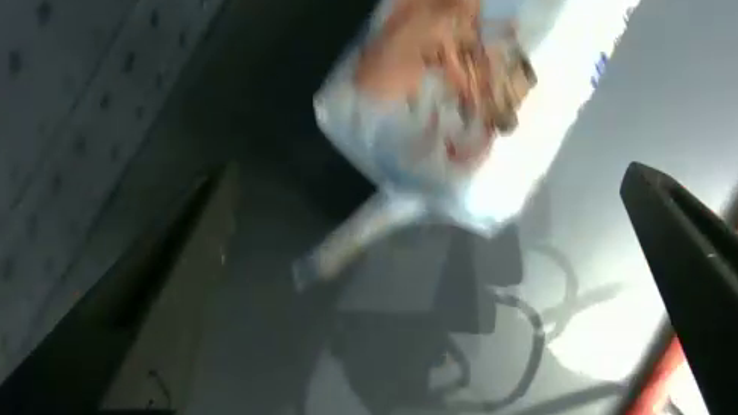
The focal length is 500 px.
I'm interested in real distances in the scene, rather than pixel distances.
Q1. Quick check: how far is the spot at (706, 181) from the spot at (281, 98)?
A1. The distance is about 225 millimetres.

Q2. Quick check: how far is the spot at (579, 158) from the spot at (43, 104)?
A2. The distance is about 266 millimetres.

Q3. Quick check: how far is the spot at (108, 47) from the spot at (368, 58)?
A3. The distance is about 171 millimetres.

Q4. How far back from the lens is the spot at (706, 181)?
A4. 220 millimetres or so.

